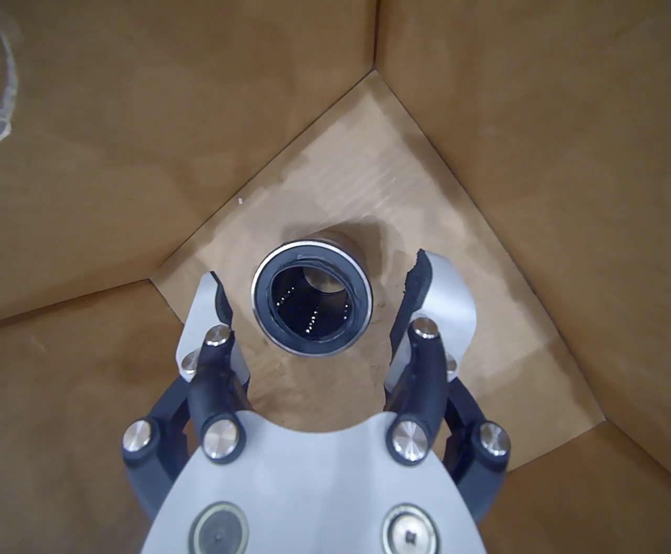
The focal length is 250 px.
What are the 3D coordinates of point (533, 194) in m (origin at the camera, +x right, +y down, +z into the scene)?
(0.083, -0.029, 0.094)

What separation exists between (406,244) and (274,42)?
12.1 centimetres

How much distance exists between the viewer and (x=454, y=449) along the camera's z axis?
0.220 ft

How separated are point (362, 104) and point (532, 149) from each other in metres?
0.103

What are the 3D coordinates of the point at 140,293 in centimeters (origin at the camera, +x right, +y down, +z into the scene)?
(-13.5, 1.9, 17.9)

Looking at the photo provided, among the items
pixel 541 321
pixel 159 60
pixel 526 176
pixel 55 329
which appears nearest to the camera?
pixel 159 60

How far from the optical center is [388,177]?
0.504 ft

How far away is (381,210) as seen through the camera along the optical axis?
0.158 metres

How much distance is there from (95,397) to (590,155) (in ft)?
0.725

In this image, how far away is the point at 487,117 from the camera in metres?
0.089

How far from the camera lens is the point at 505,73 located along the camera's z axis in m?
0.069

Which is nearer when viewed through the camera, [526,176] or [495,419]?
[526,176]

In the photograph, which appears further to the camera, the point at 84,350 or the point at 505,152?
the point at 84,350

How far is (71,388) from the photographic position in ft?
0.373

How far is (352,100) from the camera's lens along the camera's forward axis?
0.488 ft

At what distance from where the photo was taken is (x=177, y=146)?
97 mm

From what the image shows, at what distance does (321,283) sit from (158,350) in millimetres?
118

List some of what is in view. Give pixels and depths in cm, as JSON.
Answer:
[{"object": "bearing", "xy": [312, 299], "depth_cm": 15.2}, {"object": "box", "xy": [498, 131], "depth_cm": 8.9}]
